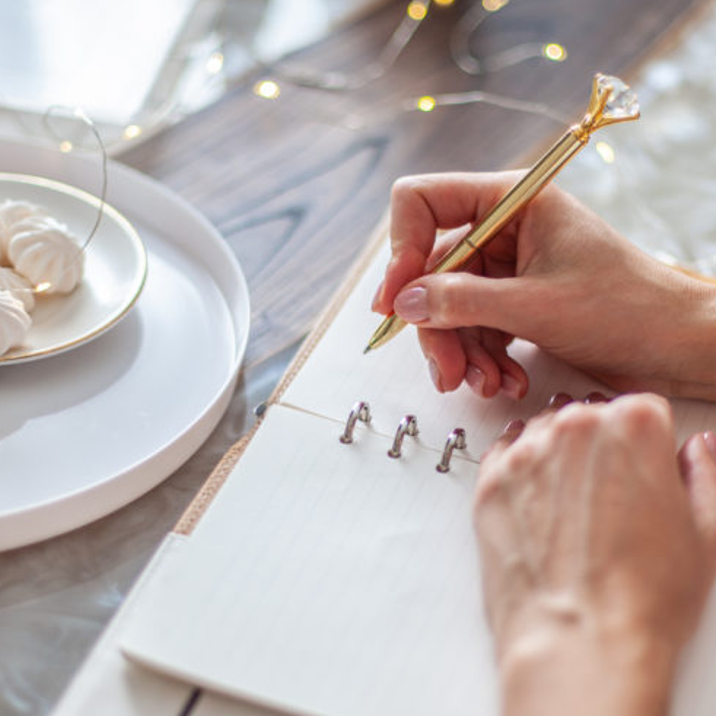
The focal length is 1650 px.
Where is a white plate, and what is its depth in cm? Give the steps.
Position in the image: (99, 267)
Edges: (63, 183), (79, 344)
Size in pixels = √((79 − 63)² + (344 − 183)²) = 162 px
Physical size ≈ 4.7 cm
Distance = focal length × physical size ÷ size in pixels = 1650 × 4.7 ÷ 162 = 47.9 cm
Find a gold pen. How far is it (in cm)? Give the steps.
Position in the image: (532, 183)
Edges: (365, 350), (627, 85)
Size in pixels = √((627 − 365)² + (350 − 85)²) = 373 px
Physical size ≈ 9.8 cm
Distance = focal length × physical size ÷ size in pixels = 1650 × 9.8 ÷ 373 = 43.4 cm
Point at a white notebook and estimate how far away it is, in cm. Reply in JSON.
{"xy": [404, 572], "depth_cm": 40.7}
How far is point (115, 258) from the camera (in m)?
0.484
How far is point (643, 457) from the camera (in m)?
0.409
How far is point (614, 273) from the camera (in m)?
0.465
